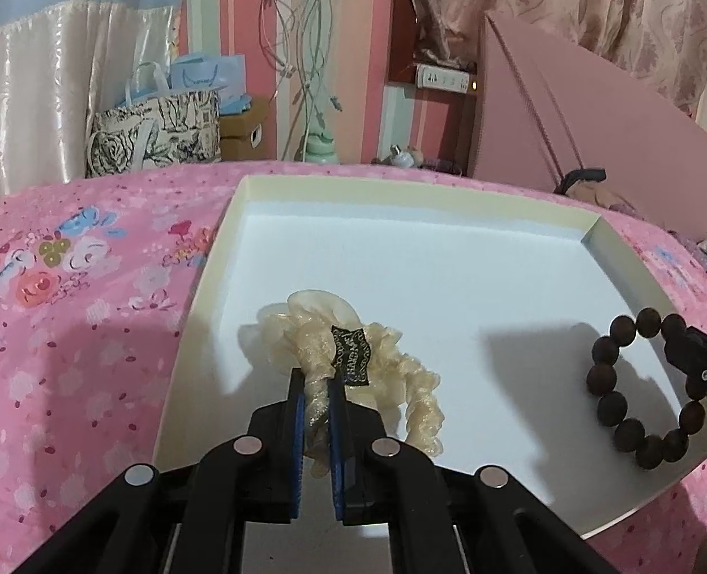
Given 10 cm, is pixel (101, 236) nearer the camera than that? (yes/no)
No
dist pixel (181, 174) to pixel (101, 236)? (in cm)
11.2
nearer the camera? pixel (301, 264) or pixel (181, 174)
pixel (301, 264)
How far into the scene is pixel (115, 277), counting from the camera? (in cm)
18.5
